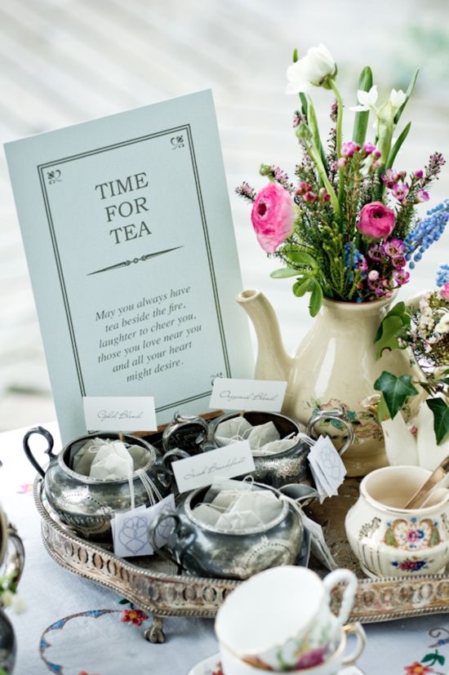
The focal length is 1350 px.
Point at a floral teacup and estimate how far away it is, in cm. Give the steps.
Position in the image: (284, 616)
Edge pixels: (219, 637), (354, 593)
Size in pixels = sqrt((354 - 219)**2 + (637 - 593)**2) = 142 px
Real size ~ 10.5 cm
Depth = focal length * real size / size in pixels = 1350 * 10.5 / 142 = 99.8 cm
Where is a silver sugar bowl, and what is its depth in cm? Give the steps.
Position in the image: (225, 546)
Edge pixels: (150, 538), (300, 544)
Size in pixels = sqrt((300 - 150)**2 + (544 - 538)**2) = 150 px
Real size ~ 12.5 cm
Depth = focal length * real size / size in pixels = 1350 * 12.5 / 150 = 112.5 cm
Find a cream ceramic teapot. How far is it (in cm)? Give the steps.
Position in the image: (330, 370)
Edge pixels: (253, 290), (385, 463)
Size in pixels = sqrt((385 - 253)**2 + (463 - 290)**2) = 218 px
Real size ~ 21.1 cm
Depth = focal length * real size / size in pixels = 1350 * 21.1 / 218 = 130.7 cm
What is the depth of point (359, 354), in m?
1.299
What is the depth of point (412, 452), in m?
1.251
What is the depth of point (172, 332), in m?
1.349
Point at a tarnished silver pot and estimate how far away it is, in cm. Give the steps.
Position in the image: (265, 462)
Edge pixels: (164, 431), (345, 450)
Size in pixels = sqrt((345 - 164)**2 + (450 - 431)**2) = 182 px
Real size ~ 16.6 cm
Depth = focal length * real size / size in pixels = 1350 * 16.6 / 182 = 123.1 cm
